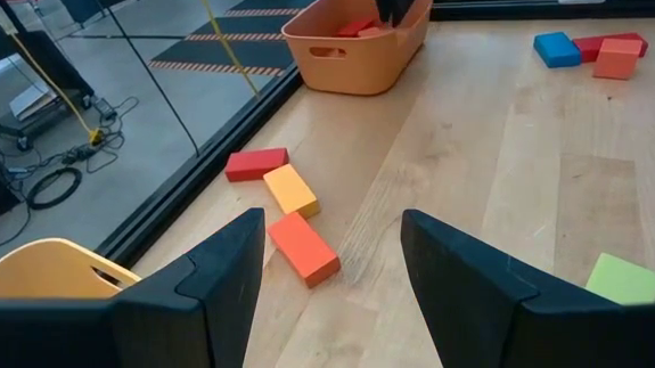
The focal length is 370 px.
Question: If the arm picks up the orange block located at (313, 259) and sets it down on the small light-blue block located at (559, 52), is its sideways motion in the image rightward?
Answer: yes

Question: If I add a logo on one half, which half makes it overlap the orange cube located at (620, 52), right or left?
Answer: right

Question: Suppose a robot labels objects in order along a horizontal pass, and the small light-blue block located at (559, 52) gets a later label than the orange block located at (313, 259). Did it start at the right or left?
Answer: left

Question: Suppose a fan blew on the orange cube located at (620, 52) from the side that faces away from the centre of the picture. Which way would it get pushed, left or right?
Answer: left

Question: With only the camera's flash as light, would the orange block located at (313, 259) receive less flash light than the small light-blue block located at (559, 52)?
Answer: no

